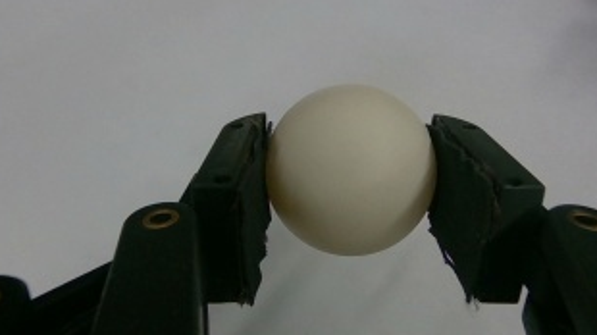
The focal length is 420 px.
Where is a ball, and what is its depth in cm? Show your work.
Pixel: (351, 168)
Endpoints: (266, 170), (436, 170)
Size in the image = 436 − 266 = 170 px
Actual size ≈ 3.3 cm
Depth = focal length × actual size ÷ size in the image = 420 × 3.3 ÷ 170 = 8.2 cm
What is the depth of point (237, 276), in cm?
7.2
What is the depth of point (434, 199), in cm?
8.5
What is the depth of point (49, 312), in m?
0.06
